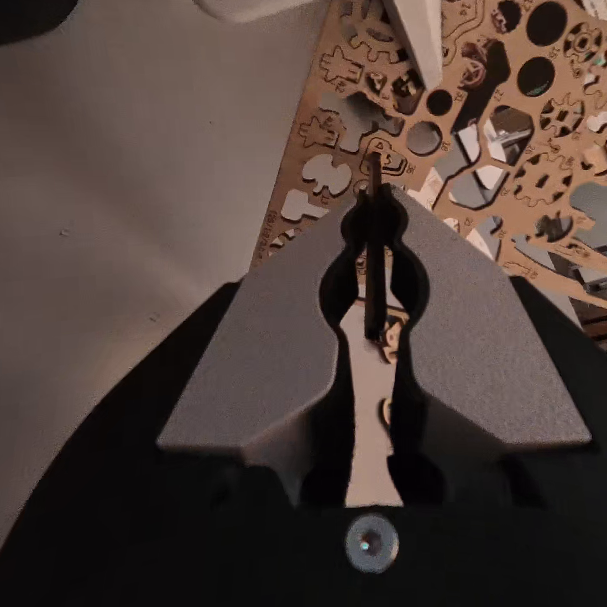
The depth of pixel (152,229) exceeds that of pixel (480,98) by 5.9cm.
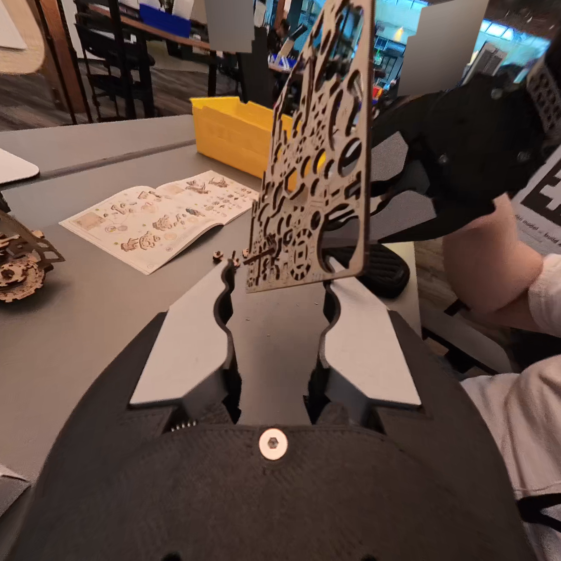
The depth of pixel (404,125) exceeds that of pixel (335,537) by 11.7cm.
